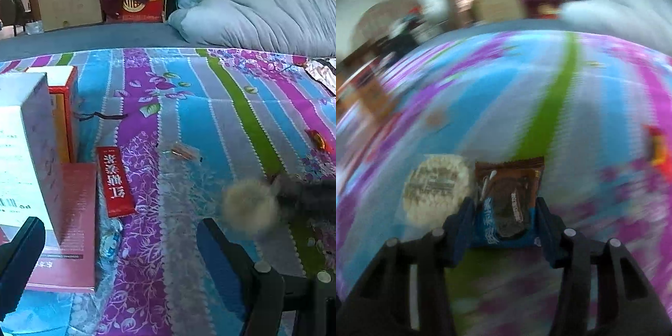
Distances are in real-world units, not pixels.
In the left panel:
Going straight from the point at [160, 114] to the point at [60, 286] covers 345 mm.
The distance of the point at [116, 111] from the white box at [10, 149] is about 324 mm.
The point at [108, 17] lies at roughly 1341 mm from the camera.
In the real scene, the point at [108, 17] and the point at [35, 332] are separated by 1713 mm, point to point.
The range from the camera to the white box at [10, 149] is 127 mm.
